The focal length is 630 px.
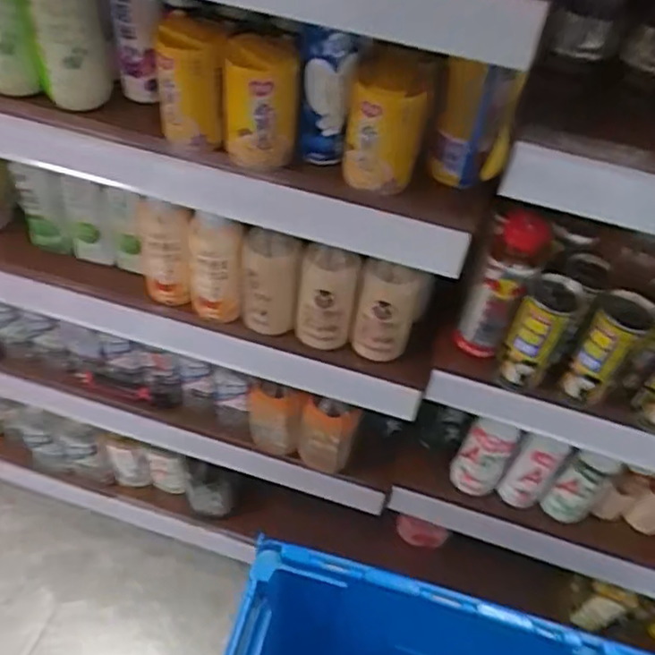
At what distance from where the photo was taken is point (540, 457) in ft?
2.69

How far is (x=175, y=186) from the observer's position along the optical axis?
1.944ft

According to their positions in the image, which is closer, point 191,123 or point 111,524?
point 191,123

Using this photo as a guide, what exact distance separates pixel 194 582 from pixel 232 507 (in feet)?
0.64

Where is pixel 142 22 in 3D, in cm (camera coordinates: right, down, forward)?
(-16.7, -27.6, 57.4)

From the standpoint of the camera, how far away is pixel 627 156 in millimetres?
469

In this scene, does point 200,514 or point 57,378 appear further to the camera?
point 200,514

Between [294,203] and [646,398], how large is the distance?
1.364 feet

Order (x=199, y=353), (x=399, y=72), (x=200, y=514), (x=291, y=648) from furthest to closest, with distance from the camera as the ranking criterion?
1. (x=200, y=514)
2. (x=199, y=353)
3. (x=291, y=648)
4. (x=399, y=72)

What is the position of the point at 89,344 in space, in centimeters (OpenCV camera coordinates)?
(-36.3, 2.7, 96.8)

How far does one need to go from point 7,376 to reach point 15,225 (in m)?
0.33

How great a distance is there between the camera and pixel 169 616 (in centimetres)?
118.9

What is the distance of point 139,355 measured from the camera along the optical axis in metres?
0.95

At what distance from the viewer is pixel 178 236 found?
708 mm

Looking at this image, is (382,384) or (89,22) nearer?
(89,22)

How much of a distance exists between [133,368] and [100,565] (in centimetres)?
49.3

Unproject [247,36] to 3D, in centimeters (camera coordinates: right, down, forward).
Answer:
(-6.7, -24.3, 53.0)

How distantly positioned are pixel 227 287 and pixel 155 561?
0.73 metres

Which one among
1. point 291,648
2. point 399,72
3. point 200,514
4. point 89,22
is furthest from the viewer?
point 200,514

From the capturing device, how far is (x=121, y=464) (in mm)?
1149

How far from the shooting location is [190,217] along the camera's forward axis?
67.6 cm

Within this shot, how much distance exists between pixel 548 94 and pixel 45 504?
1.18 m

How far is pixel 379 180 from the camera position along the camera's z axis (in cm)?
56.0
